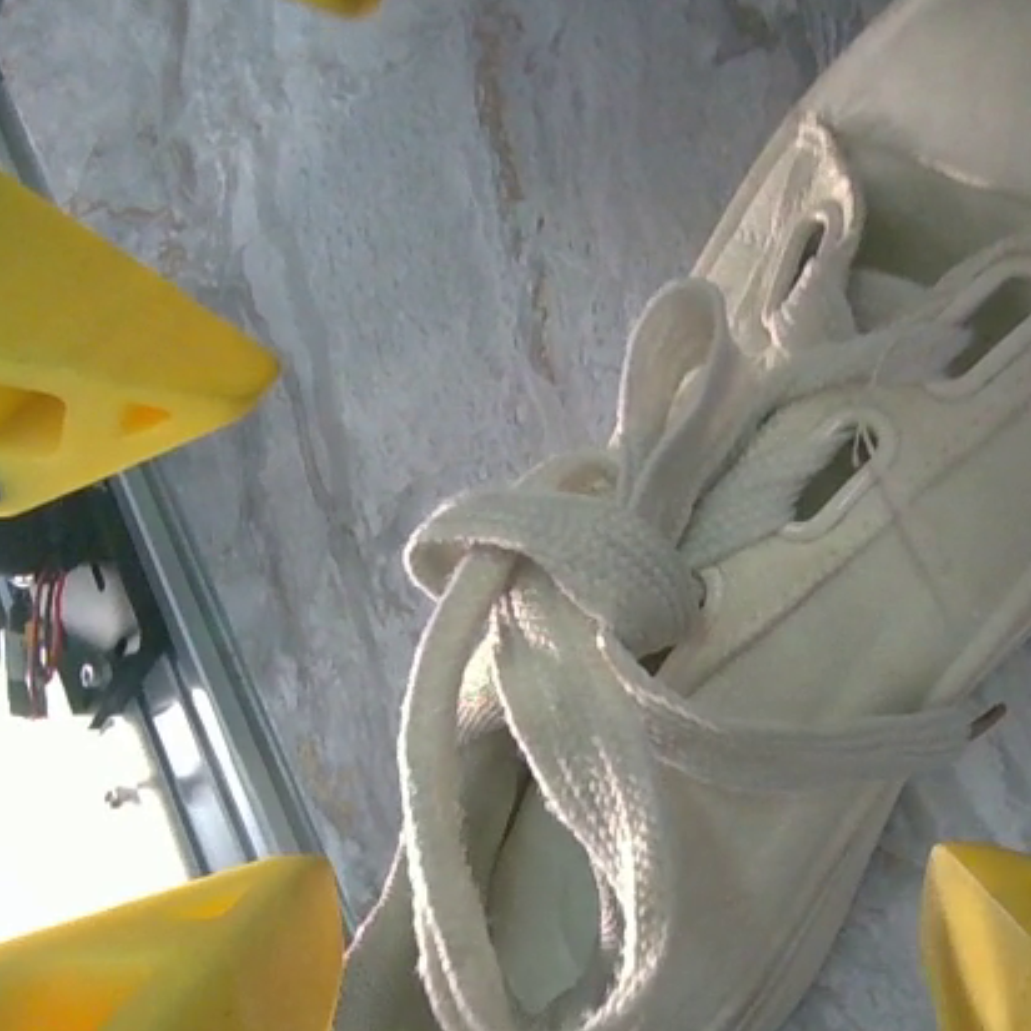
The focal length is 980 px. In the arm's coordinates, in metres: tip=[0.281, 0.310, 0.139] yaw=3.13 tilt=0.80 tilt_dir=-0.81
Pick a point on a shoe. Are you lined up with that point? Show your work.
Shoe: at (1012, 270)
Where the gripper would land if it went straight down: (914, 782)
Gap right in the image ≈ 0.022 m
Gap up in the image ≈ 0.076 m
Image right, in the arm's axes = (cos(yaw), sin(yaw)) = (cos(3.13), sin(3.13)) = (-1.000, 0.012)
Image up, in the arm's axes = (-sin(yaw), cos(yaw)) = (-0.012, -1.000)
Move = gap right × image right + gap up × image up = 0.022 × (-1.000, 0.012) + 0.076 × (-0.012, -1.000) = (-0.023, -0.076) m
Target = tip + move = (0.281, 0.310) + (-0.023, -0.076) = (0.258, 0.234) m
Distance to move = √((-0.023)² + (-0.076)²) = 0.079 m
Lined up (within 0.02 m)? 0.079 ≥ 0.02, so no
